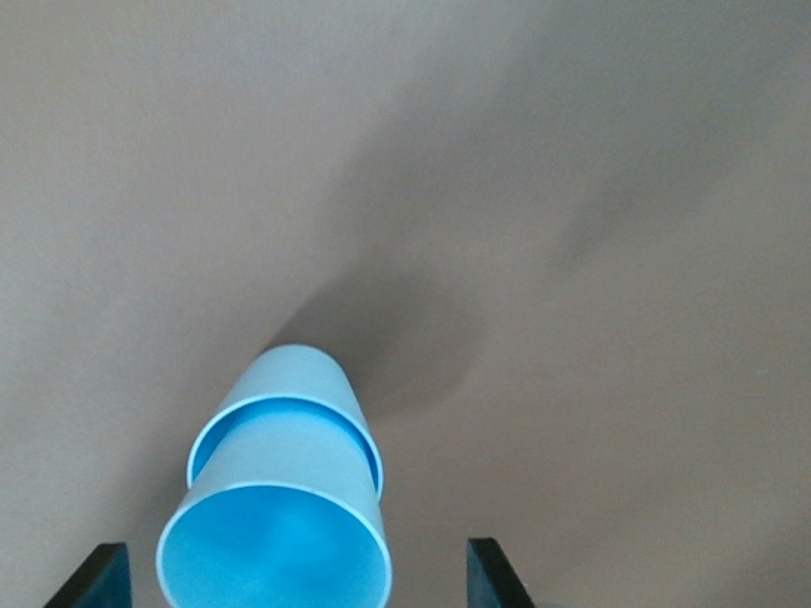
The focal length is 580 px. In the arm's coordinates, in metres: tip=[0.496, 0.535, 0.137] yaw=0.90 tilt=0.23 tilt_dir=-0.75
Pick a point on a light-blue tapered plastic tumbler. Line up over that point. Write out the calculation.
Light-blue tapered plastic tumbler: pixel (282, 582)
Where the gripper would land: (320, 365)
Offset right in the image: about -0.009 m
Offset up in the image: about -0.030 m
Image right, in the arm's axes = (cos(yaw), sin(yaw)) = (cos(0.90), sin(0.90)) = (0.622, 0.783)
Image up, in the arm's axes = (-sin(yaw), cos(yaw)) = (-0.783, 0.622)
Move = offset right * image right + offset up * image up = -0.009 * (0.622, 0.783) + (-0.030) * (-0.783, 0.622) = (0.018, -0.026) m
Goal = tip + move = (0.496, 0.535) + (0.018, -0.026) = (0.514, 0.509) m
Length of the move = sqrt(0.018^2 + (-0.026)^2) = 0.032 m
Lined up to begin with (within 0.02 m)? 0.032 >= 0.02, so no
